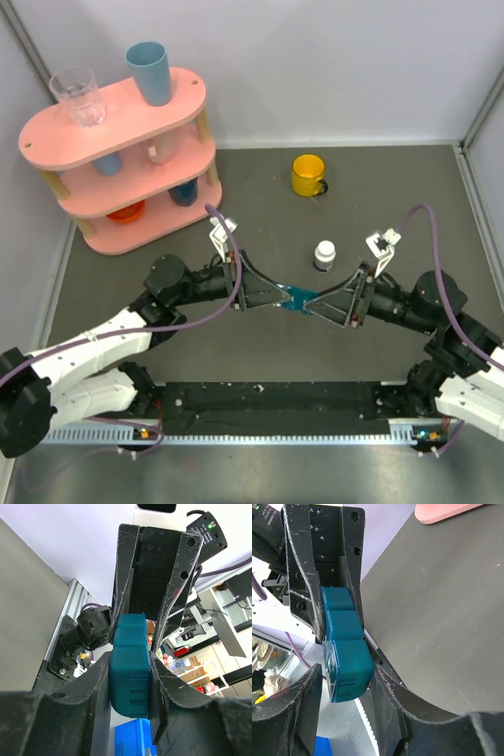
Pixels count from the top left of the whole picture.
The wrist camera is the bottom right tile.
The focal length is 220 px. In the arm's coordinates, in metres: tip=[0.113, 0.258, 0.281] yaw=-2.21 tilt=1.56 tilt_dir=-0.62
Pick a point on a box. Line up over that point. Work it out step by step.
Box: pixel (345, 651)
Where the gripper would land: (346, 667)
Gap right in the image ≈ 0.015 m
Gap up in the image ≈ -0.002 m
Image right, in the arm's axes = (cos(yaw), sin(yaw)) = (cos(-2.21), sin(-2.21)) = (-0.597, -0.803)
Image up, in the arm's axes = (-sin(yaw), cos(yaw)) = (0.803, -0.597)
Move = gap right * image right + gap up * image up = 0.015 * (-0.597, -0.803) + (-0.002) * (0.803, -0.597) = (-0.011, -0.011) m
Goal = tip + move = (0.113, 0.258) + (-0.011, -0.011) = (0.102, 0.247) m
Length of the move = sqrt((-0.011)^2 + (-0.011)^2) = 0.016 m
Lined up already (within 0.02 m)? 0.016 < 0.02, so yes
